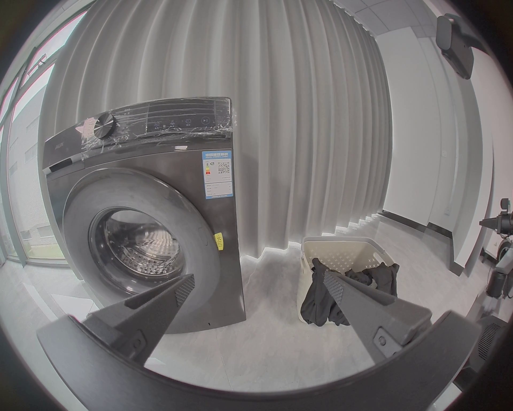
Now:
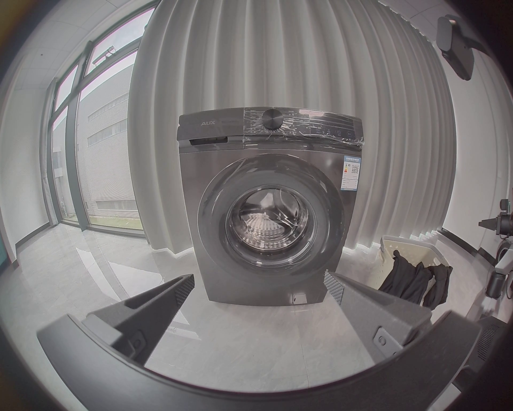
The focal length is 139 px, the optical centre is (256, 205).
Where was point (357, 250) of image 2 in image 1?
[290, 249]
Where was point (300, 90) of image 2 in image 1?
[201, 82]
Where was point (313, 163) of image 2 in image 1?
[158, 170]
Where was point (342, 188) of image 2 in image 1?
[208, 196]
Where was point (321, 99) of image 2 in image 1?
[221, 90]
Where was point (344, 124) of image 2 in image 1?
[198, 108]
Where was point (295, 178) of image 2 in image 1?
[132, 195]
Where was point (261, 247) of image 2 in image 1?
[149, 274]
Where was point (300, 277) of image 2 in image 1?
[192, 306]
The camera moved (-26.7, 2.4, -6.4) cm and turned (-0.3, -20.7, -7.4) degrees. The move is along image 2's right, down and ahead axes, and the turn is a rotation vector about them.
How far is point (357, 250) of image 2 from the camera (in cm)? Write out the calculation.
Match in image 1: (290, 249)
Lens distortion: too large to triangulate
Estimated depth ≈ 98.9 cm
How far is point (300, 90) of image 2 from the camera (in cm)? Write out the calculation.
Match in image 1: (201, 82)
Lens distortion: too large to triangulate
Estimated depth ≈ 68.4 cm
